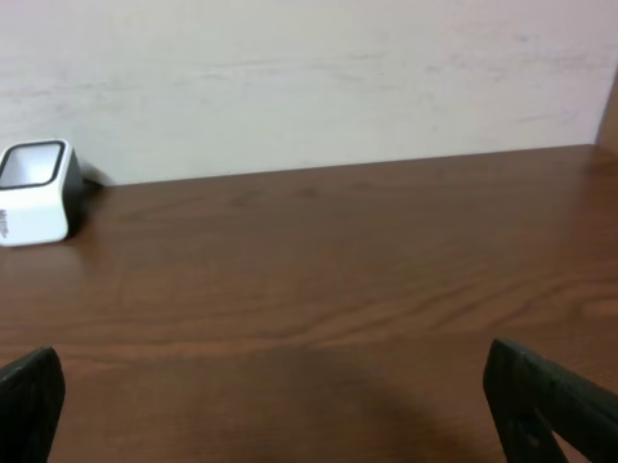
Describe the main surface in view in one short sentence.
It is a dark brown wood-look tabletop against a pale wall.
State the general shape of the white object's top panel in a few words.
Square with rounded corners
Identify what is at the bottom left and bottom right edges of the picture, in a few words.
Black gripper fingers
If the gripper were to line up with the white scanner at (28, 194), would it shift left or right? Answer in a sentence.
Compared with the jaws, the white scanner at (28, 194) is off to the left.
